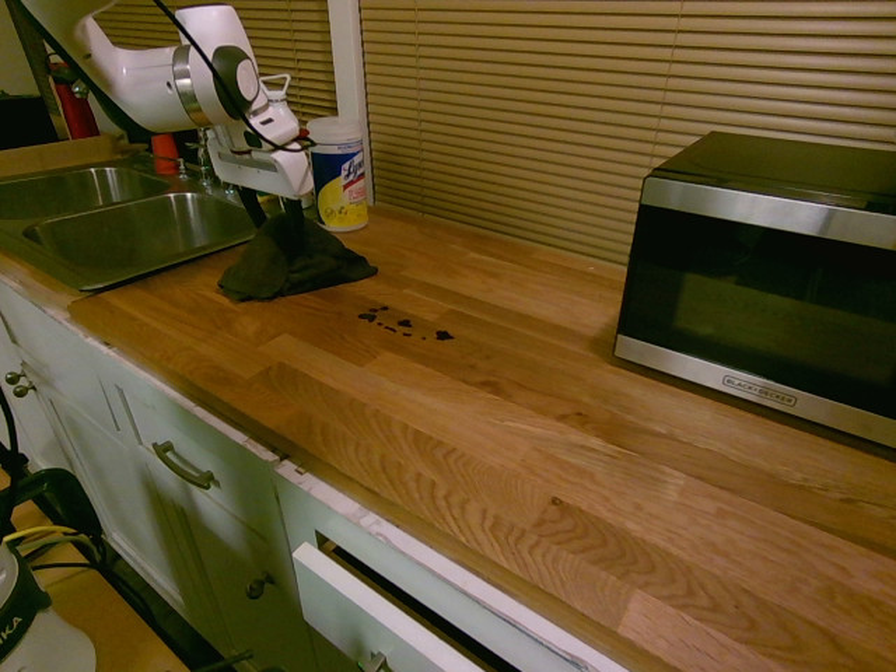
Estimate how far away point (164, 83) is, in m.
0.65
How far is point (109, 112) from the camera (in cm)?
66.5
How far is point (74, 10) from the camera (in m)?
0.50
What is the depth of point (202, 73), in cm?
65.1
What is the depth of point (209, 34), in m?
0.68
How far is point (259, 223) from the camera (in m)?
0.94
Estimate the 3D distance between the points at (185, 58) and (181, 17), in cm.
8.9
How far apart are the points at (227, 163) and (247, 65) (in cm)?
20.6
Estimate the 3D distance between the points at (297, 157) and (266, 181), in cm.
7.4
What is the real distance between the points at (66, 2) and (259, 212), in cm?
44.7
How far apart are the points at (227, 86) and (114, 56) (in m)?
0.12
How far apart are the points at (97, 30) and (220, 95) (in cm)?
13.2
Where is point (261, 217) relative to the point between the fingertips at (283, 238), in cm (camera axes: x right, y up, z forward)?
-3.7, 3.5, -0.3
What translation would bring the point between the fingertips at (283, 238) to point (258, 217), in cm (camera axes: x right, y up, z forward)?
-4.0, 3.4, -0.7
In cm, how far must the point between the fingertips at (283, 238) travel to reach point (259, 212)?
5.8
